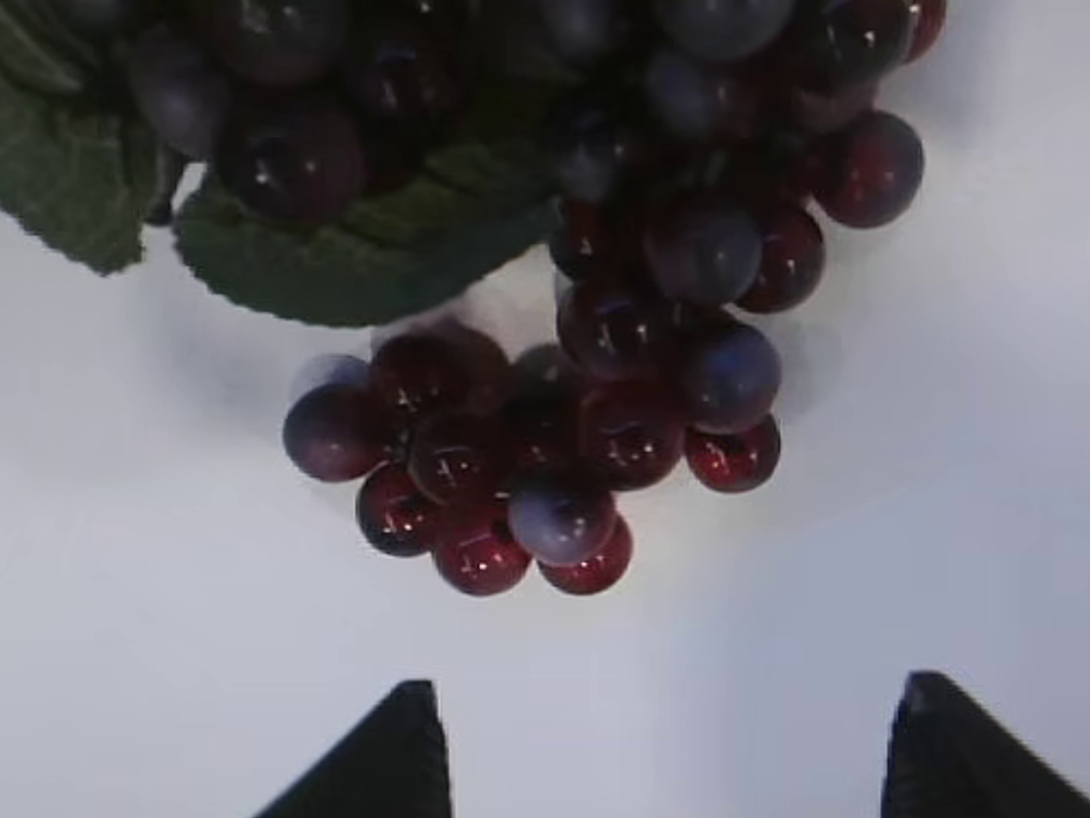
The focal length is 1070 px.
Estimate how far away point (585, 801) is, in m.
0.26
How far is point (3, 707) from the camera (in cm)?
23.4
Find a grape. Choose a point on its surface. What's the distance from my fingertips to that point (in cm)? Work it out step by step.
Where the fingertips would meet: pixel (663, 706), depth ≈ 12.1 cm
Grape: pixel (273, 42), depth ≈ 13.4 cm
Ahead = object depth − fingertip depth = 13.4 − 12.1 = 1.3 cm
Right of the fingertips ≈ -4.8 cm
Down from the fingertips ≈ -8.0 cm
Straight-line distance = √(ahead² + right² + down²) = √(1.3² + (-4.8)² + (-8.0)²) = 9.4 cm
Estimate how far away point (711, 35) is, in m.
0.14
